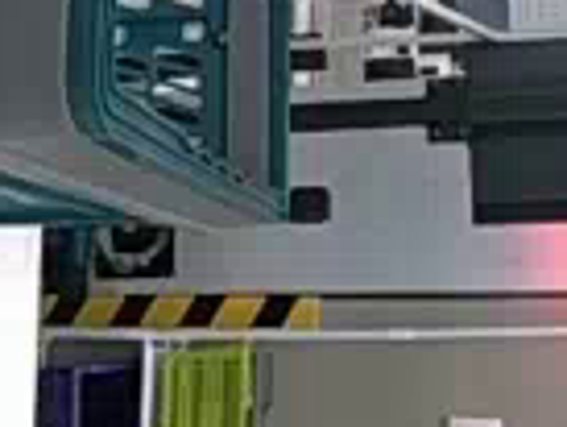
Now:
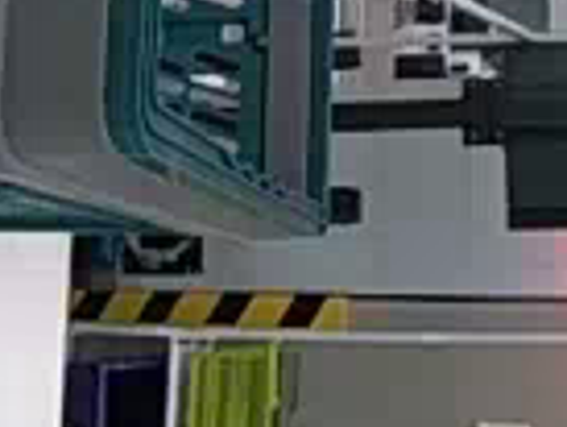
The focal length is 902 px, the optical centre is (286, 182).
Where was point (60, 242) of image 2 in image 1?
[30, 236]
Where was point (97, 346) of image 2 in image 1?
[71, 350]
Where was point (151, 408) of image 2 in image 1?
[125, 410]
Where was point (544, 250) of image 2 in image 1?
[509, 247]
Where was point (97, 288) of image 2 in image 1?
[70, 292]
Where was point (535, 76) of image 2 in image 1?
[499, 74]
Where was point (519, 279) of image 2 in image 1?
[485, 276]
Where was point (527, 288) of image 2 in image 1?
[495, 283]
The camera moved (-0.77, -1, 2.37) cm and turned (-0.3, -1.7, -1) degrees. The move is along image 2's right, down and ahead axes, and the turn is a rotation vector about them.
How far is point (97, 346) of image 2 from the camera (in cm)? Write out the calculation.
In image 1: (71, 350)
Lens distortion: small
With the camera's turn undone = (71, 350) rotated by (0.3, 1.7, 1) degrees = (96, 341)
Disparity in y = 341 - 346 = -5 px, too small to triangulate
Depth ≈ 221.0 cm
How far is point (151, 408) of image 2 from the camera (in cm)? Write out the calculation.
In image 1: (125, 410)
Lens distortion: small
With the camera's turn undone = (125, 410) rotated by (0.3, 1.7, 1) degrees = (149, 401)
Disparity in y = 401 - 408 = -7 px, too small to triangulate
Depth ≈ 209.8 cm
